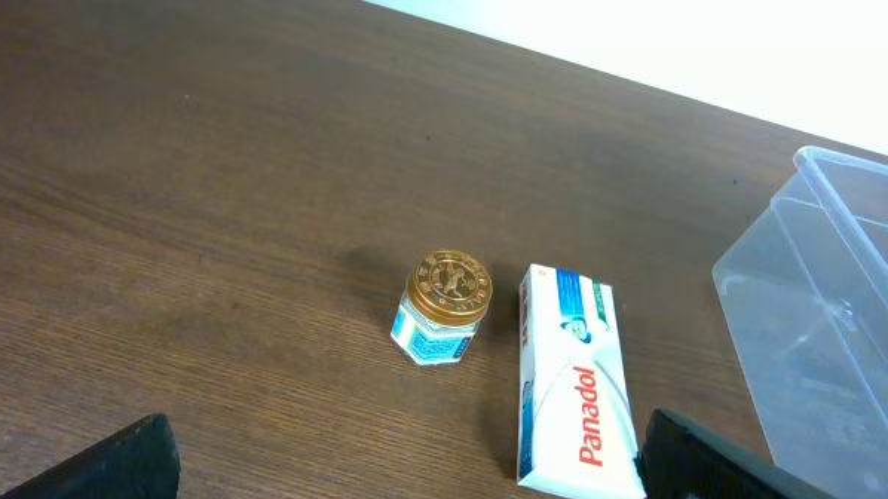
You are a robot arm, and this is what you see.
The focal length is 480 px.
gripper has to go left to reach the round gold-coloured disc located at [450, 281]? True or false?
False.

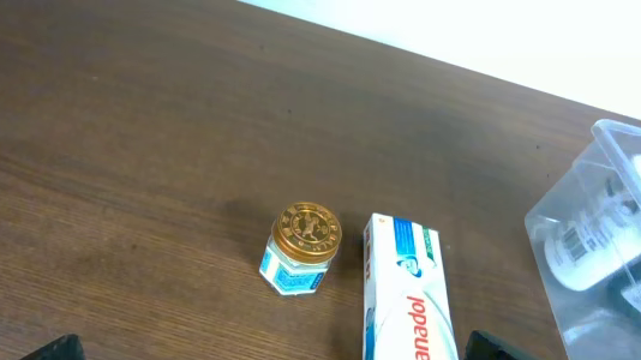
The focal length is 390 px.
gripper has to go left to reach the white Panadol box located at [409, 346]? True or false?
False.

